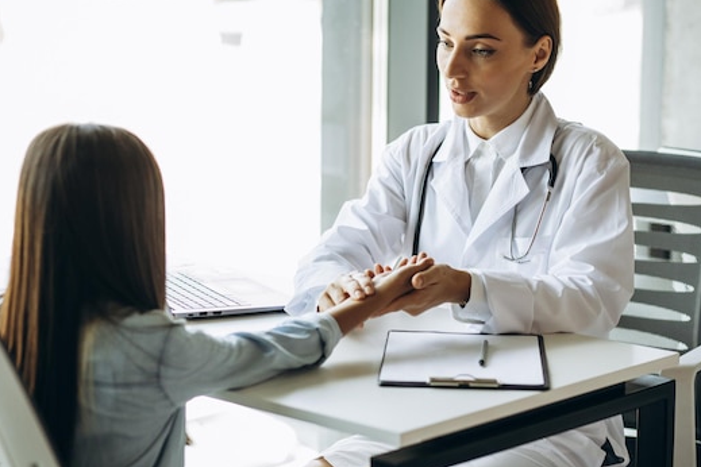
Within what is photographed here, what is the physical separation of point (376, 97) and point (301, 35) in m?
0.36

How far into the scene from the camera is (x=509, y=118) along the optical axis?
7.20 ft

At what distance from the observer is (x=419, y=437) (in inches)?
54.9

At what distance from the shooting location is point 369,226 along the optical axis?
2259mm

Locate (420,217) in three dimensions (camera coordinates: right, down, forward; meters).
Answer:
(0.13, -0.03, 2.25)

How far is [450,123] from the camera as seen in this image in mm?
2295

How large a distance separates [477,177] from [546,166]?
0.48ft

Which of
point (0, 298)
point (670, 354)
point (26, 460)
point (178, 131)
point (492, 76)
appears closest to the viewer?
point (26, 460)

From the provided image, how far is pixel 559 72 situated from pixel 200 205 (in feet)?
4.34

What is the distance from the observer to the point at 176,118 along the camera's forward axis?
3.02m

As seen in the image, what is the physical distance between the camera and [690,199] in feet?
7.75

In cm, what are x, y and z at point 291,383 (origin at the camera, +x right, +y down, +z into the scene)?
(-8, 20, 157)

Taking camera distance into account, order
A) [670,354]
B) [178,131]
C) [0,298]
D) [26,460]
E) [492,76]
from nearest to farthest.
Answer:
[26,460] < [0,298] < [670,354] < [492,76] < [178,131]

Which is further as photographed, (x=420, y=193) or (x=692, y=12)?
(x=692, y=12)

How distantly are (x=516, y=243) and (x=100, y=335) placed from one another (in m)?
0.95

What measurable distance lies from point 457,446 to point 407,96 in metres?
2.21

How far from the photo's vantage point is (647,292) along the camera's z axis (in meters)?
2.37

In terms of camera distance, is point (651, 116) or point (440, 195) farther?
point (651, 116)

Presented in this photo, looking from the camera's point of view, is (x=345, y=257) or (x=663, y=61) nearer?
(x=345, y=257)

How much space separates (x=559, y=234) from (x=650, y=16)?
1.58 m

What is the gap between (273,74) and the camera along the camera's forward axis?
3276 millimetres

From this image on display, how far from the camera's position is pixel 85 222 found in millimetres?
1343

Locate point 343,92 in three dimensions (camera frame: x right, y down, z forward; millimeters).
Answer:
(-20, -415, 3479)
